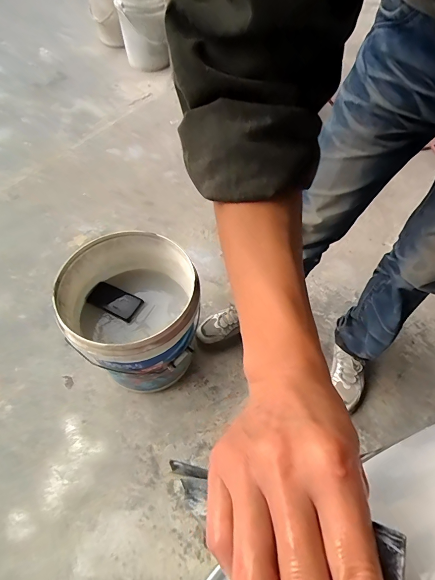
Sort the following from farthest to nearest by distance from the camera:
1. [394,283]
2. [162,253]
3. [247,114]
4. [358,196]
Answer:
[162,253] > [394,283] > [358,196] > [247,114]

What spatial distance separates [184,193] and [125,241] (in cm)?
58.9

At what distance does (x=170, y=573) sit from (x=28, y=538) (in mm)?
321

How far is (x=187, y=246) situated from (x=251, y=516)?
1107 millimetres

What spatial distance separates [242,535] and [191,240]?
3.706 feet

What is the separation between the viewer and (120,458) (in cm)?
83.6

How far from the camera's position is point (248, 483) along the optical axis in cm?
15.8

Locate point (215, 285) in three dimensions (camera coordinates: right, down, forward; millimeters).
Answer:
(-6, -16, 1139)

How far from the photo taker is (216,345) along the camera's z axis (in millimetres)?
1017

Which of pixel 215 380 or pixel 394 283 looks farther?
pixel 215 380

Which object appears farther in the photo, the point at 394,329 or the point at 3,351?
the point at 3,351

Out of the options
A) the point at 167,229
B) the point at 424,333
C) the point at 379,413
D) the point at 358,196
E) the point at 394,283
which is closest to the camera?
the point at 358,196

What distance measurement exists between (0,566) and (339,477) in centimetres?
90.6

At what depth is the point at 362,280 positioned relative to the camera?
1255 millimetres

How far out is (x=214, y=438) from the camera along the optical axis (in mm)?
857

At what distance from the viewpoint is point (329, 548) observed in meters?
0.134

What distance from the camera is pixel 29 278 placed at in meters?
1.103

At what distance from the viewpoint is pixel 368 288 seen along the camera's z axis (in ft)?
2.667

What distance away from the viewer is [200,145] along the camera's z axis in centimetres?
25.9

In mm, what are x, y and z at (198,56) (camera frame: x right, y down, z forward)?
(-13, -166, 236)

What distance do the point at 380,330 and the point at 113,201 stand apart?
106.1cm

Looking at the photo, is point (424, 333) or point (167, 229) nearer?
point (424, 333)

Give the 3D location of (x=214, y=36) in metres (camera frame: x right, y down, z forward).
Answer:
(-0.002, -0.174, 0.228)
